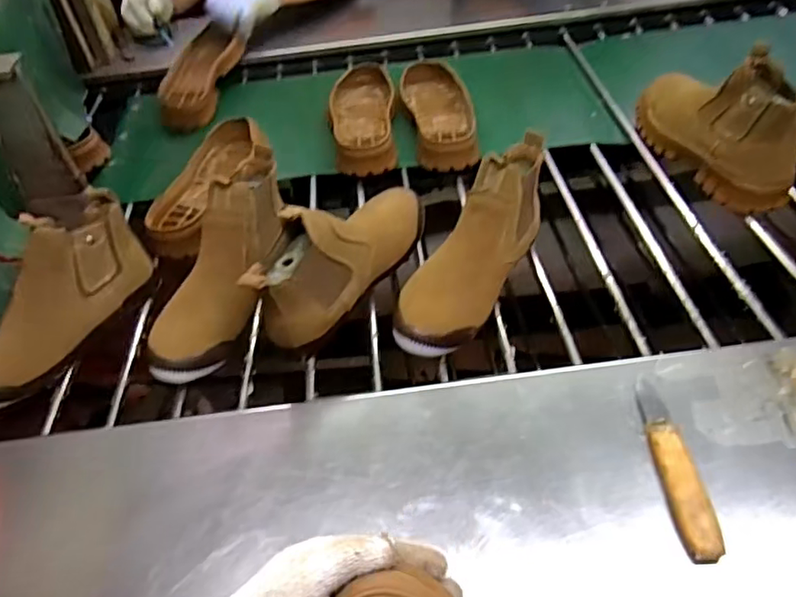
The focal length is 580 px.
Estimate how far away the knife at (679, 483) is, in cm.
48.4
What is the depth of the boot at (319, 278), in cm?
65.3
